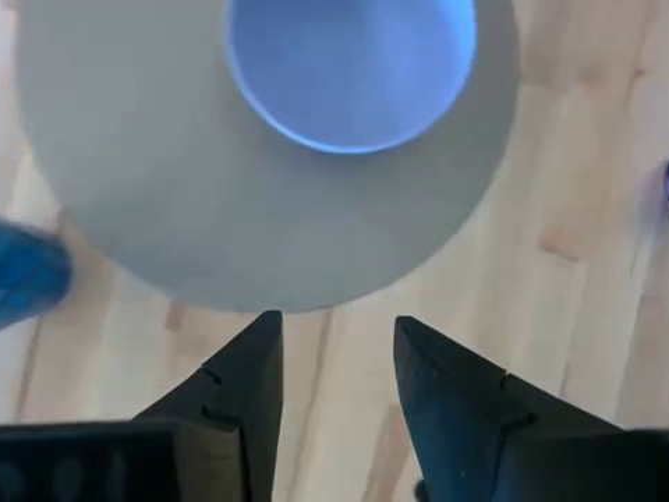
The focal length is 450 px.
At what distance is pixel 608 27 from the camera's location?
36.6 cm

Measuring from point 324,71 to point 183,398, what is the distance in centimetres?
30.8

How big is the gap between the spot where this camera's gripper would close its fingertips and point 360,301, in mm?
236

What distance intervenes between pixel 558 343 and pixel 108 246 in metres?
0.352

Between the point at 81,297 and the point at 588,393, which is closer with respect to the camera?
the point at 81,297

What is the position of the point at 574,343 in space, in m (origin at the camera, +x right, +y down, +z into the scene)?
(0.186, 0.072, 0.361)

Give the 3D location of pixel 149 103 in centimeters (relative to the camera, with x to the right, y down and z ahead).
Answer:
(-13.9, -11.0, 32.9)

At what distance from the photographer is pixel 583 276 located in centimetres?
36.2

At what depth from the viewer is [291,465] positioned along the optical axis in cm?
33.8

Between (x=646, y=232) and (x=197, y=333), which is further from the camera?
(x=646, y=232)

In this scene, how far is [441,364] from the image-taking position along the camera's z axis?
0.081 metres

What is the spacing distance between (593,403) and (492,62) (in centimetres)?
27.6

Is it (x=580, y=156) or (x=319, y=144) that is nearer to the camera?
(x=319, y=144)

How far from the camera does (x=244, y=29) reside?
10.78 inches

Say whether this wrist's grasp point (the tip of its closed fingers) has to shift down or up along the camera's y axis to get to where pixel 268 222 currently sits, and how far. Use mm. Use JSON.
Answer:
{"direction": "up", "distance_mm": 41}

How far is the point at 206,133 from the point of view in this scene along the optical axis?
33.3cm

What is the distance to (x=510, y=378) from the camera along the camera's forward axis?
0.247 ft

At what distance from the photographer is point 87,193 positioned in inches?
12.75

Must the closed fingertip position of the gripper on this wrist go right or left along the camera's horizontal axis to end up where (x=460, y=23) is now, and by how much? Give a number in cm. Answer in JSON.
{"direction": "right", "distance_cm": 7.5}

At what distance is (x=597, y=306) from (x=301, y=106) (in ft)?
0.894

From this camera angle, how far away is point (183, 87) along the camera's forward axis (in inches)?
13.06

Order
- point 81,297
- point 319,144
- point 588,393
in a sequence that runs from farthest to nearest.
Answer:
point 588,393 → point 81,297 → point 319,144

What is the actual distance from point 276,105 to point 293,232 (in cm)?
9.7

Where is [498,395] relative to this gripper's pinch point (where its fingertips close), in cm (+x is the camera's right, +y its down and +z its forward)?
(2.2, 0.2, -4.1)

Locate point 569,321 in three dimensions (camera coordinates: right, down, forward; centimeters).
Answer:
(18.1, 5.5, 36.1)

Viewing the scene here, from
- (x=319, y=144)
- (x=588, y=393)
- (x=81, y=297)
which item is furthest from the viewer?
(x=588, y=393)

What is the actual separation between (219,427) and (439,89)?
275mm
